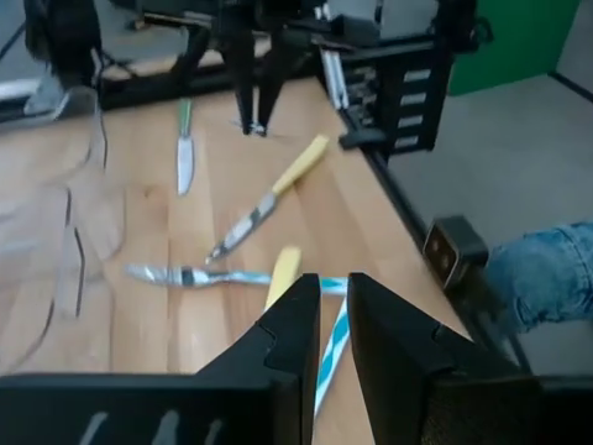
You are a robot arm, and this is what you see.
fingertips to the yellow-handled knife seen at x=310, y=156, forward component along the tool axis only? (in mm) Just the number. 385
